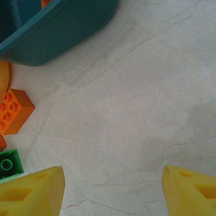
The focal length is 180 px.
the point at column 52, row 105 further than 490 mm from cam Nope.
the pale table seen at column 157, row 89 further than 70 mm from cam Yep.
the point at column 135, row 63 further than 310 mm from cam Nope.
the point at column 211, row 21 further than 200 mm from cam Nope.
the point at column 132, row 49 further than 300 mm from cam Nope.
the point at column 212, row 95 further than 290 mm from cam Nope.
